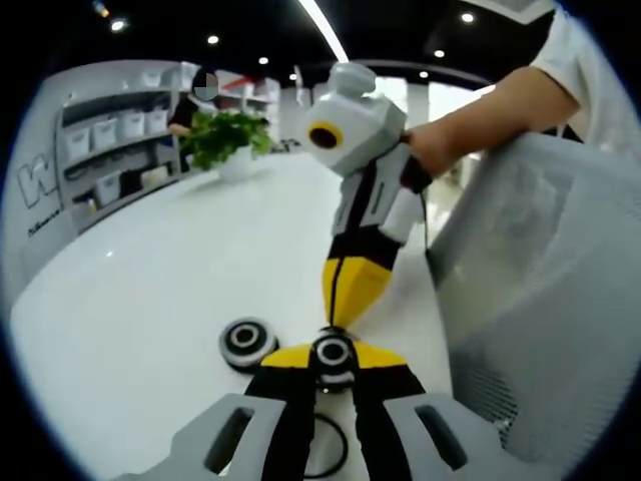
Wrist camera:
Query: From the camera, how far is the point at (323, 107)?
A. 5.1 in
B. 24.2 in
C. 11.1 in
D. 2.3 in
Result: A
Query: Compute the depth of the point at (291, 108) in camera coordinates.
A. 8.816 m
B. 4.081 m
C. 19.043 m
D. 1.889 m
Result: B
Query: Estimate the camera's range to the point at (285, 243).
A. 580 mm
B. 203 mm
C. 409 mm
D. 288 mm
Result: D
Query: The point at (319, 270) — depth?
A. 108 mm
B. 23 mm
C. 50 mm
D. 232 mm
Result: D
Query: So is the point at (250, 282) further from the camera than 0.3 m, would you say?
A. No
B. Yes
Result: A
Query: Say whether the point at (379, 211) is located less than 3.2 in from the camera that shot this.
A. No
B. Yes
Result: A
